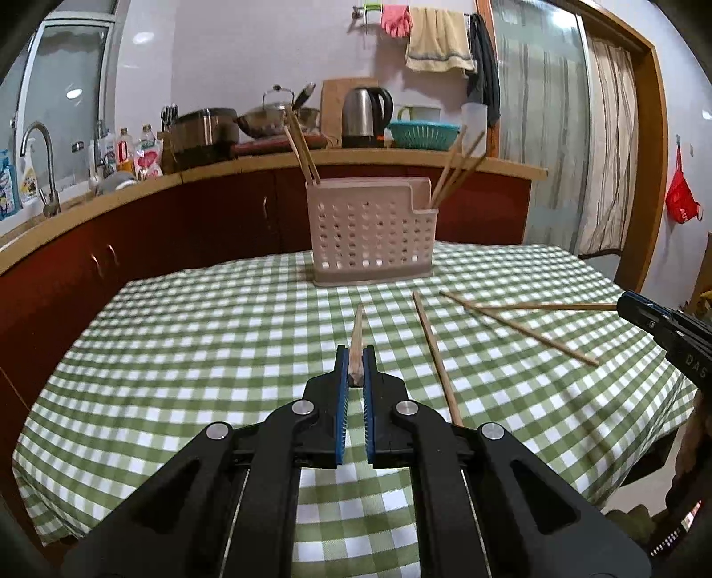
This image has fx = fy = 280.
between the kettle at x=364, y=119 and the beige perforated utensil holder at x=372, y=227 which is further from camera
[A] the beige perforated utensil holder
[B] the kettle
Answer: B
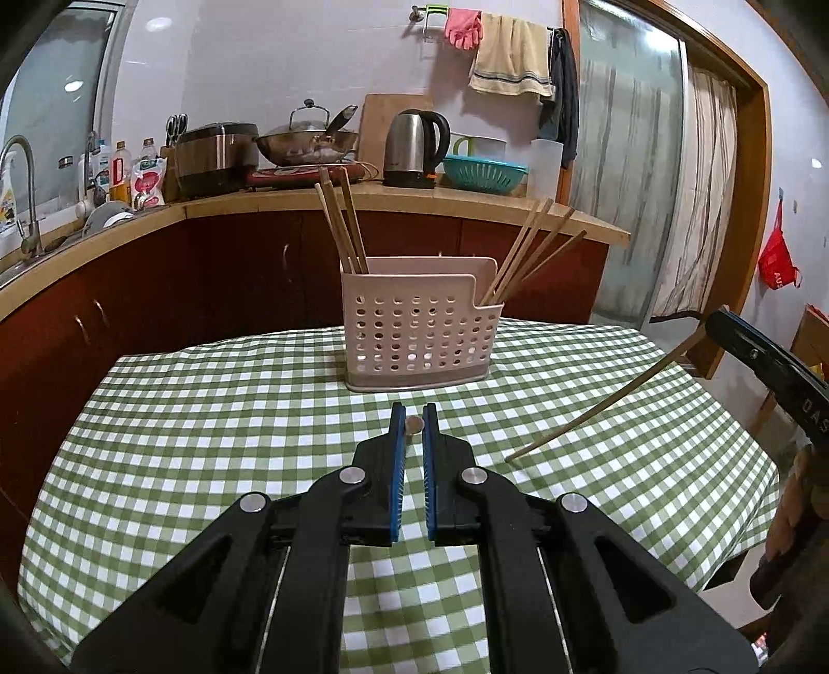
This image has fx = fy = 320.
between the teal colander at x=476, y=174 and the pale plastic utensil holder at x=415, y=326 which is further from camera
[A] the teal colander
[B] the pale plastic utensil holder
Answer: A
